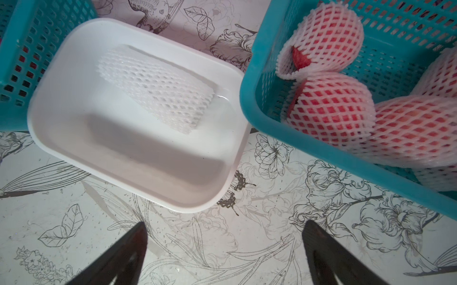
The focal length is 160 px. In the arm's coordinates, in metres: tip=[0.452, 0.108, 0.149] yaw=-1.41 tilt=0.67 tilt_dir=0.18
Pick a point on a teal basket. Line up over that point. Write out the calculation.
Teal basket: pixel (410, 30)
Spot straight below the gripper: (226, 198)
Offset right in the picture ≈ 0.260 m
Offset up in the picture ≈ 0.221 m
Picture right, in the arm's axes = (cos(yaw), sin(yaw)) = (cos(-1.41), sin(-1.41)) = (0.160, -0.987)
Picture up, in the arm's axes = (-sin(yaw), cos(yaw)) = (0.987, 0.160)
Move = offset right × picture right + offset up × picture up = 0.260 × (0.160, -0.987) + 0.221 × (0.987, 0.160) = (0.260, -0.221) m
Goal = tip + move = (0.452, 0.108) + (0.260, -0.221) = (0.712, -0.113) m
Distance to move = √(0.260² + (-0.221)²) = 0.341 m
Lined up before the move (within 0.02 m)? 0.341 ≥ 0.02, so no
